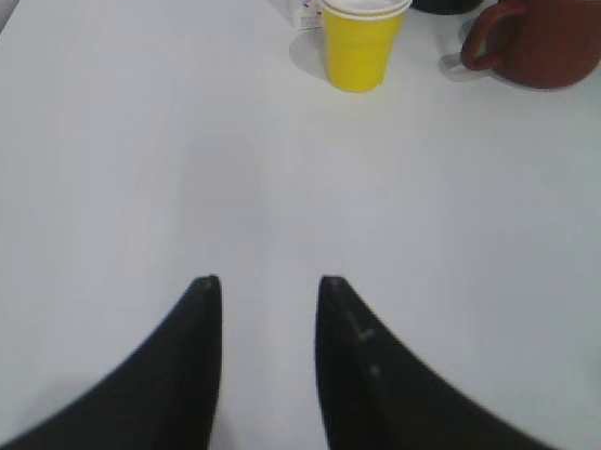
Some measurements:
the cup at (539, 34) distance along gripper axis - 12.5 inches.
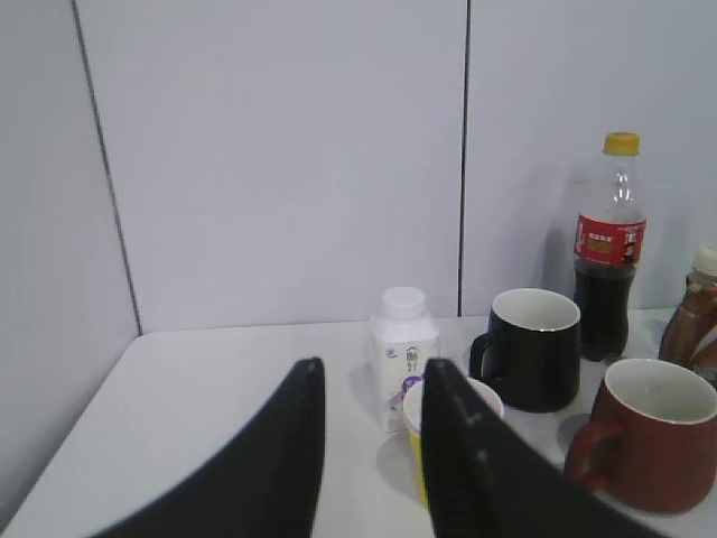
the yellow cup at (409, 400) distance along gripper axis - 10.1 inches.
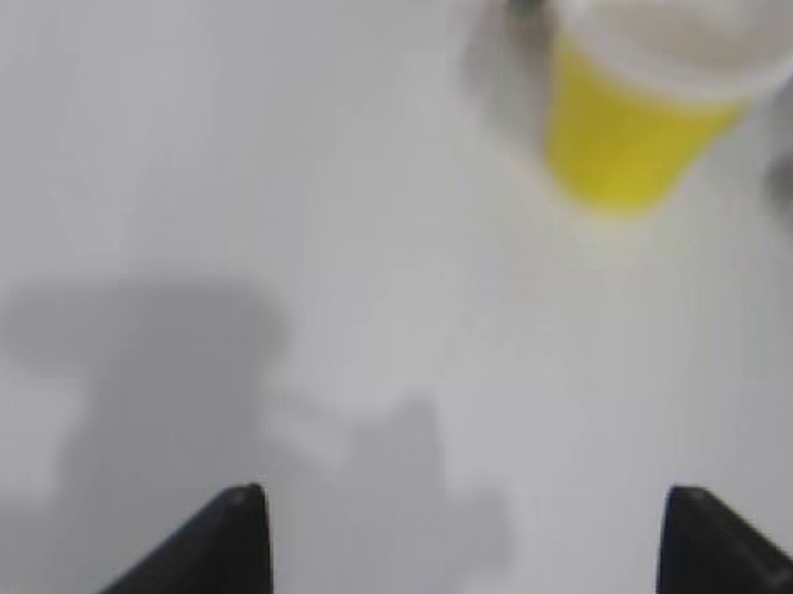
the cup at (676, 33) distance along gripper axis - 6.4 inches.
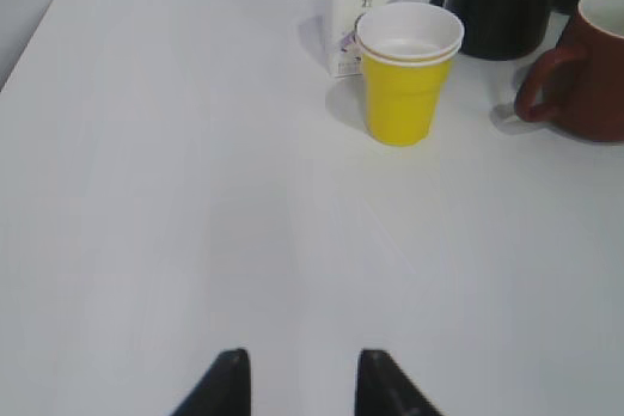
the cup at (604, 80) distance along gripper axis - 12.4 inches.
